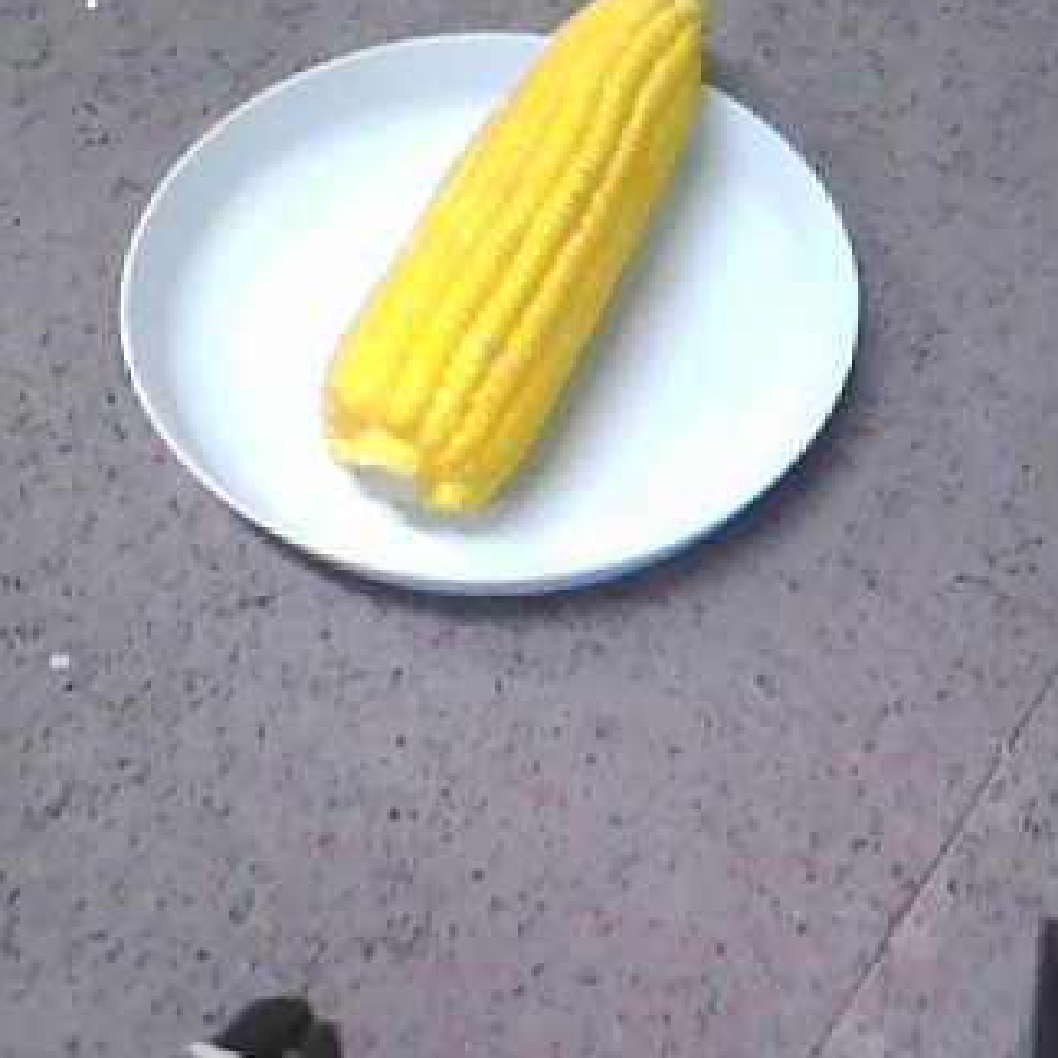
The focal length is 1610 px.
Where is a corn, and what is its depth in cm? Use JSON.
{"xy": [453, 365], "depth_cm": 36.0}
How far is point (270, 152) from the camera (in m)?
0.440
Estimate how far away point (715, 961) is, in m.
0.343
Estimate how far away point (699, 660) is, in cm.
38.0
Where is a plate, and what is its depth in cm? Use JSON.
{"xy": [715, 365], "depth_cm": 42.2}
